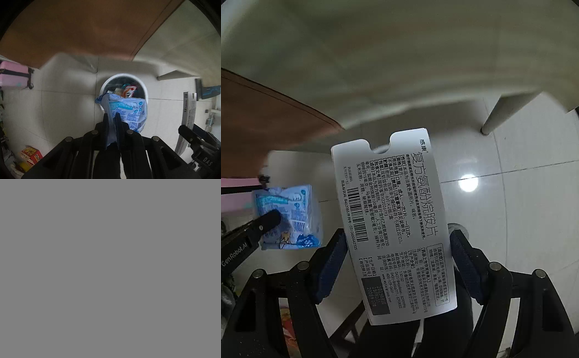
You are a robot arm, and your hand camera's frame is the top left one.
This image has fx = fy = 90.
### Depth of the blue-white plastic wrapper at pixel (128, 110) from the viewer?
roughly 0.122 m

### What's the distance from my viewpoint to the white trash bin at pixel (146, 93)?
roughly 0.401 m

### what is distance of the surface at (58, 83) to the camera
roughly 0.664 m

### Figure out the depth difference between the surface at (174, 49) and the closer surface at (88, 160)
roughly 0.072 m

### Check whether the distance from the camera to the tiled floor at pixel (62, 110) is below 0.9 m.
yes

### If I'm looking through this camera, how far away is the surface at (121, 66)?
roughly 0.671 m

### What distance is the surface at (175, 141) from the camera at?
roughly 0.721 m

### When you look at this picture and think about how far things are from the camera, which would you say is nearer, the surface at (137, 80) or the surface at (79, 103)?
the surface at (137, 80)

